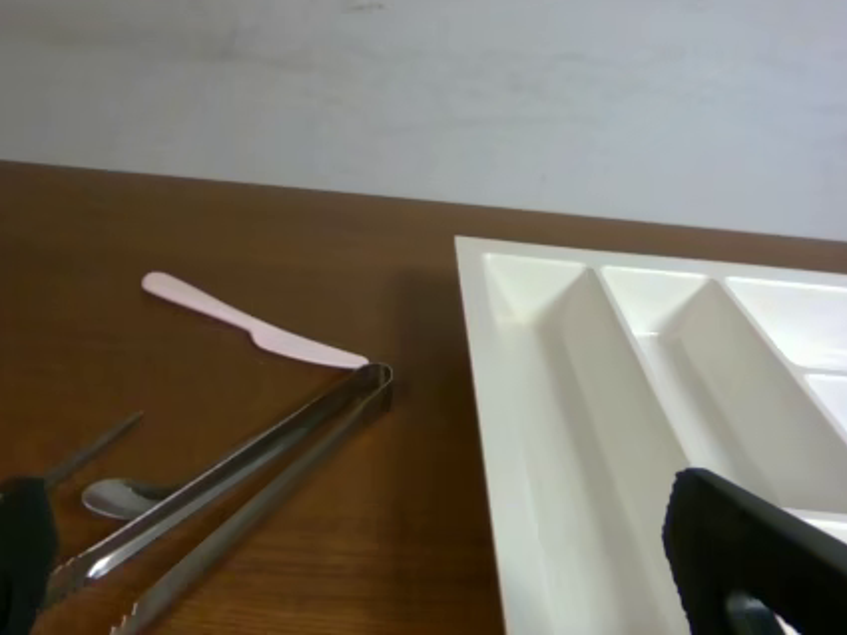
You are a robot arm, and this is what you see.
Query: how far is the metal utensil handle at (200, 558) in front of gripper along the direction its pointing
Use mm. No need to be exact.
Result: 119 mm
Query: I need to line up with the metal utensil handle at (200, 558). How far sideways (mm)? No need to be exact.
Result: Left: 69 mm
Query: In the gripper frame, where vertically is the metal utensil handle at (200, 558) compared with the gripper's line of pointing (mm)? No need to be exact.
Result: Down: 151 mm
